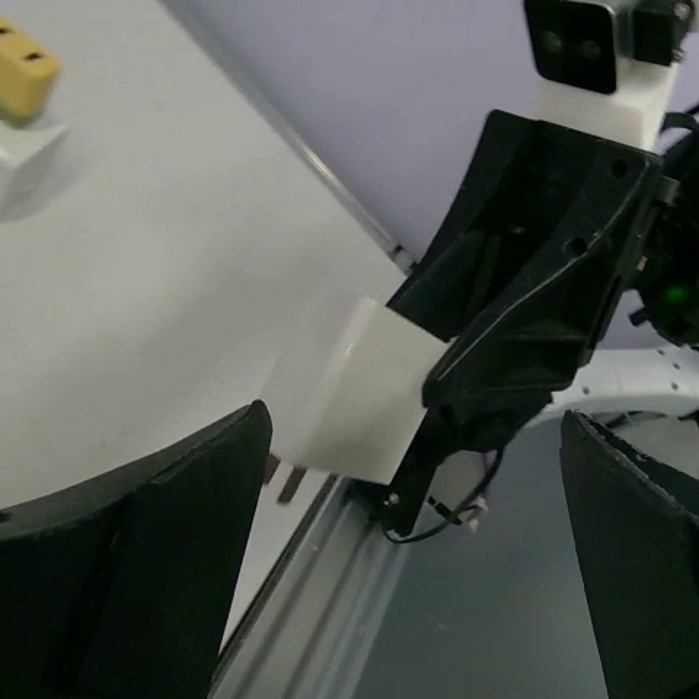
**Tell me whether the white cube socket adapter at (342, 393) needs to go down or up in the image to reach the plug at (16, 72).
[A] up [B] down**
A

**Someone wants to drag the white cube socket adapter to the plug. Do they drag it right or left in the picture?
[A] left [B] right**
A

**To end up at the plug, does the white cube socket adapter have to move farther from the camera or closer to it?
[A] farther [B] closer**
A

